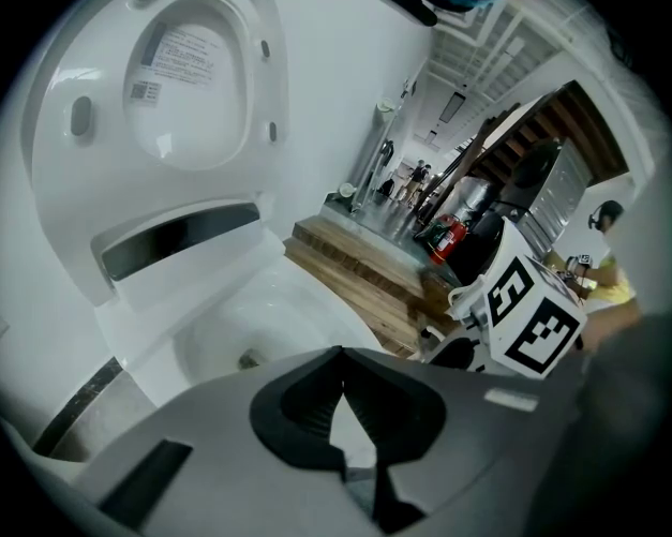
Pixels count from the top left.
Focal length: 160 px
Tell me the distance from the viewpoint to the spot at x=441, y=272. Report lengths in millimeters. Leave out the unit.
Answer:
1282
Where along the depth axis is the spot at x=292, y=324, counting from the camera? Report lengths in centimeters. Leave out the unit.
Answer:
43.0
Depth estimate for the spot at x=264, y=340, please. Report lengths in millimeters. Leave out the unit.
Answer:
428
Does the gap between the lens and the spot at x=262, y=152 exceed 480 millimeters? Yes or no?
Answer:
no
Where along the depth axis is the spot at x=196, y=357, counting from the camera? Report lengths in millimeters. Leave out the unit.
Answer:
250
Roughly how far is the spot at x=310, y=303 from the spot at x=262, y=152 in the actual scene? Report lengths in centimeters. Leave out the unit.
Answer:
34.8
